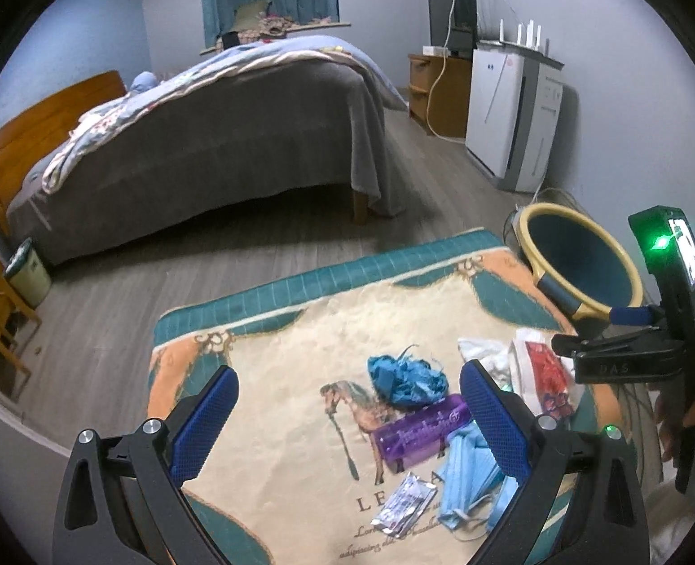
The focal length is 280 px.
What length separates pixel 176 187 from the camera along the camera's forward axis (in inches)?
26.17

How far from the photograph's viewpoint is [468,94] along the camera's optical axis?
116.6cm

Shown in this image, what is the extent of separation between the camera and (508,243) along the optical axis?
0.727 m

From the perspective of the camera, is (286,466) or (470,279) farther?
(470,279)

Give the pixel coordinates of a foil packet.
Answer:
[404, 504]

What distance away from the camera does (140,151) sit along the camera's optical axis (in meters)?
0.573

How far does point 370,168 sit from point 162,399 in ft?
1.998

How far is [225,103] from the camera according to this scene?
1.753 feet

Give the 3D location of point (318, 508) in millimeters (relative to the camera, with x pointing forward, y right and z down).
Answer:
(175, -25, 189)

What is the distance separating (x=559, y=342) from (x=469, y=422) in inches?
4.15

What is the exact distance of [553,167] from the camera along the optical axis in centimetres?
85.4

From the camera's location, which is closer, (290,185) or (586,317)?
(586,317)

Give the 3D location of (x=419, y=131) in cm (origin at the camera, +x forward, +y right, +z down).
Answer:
(145.3, 43.0, -91.0)

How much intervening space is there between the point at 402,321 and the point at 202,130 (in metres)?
0.677

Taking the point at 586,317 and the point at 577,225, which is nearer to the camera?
the point at 586,317

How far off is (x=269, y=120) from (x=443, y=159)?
2.875 ft

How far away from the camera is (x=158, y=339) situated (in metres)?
0.291

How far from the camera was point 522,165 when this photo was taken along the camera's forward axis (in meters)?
0.857

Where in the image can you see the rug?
(269, 365)
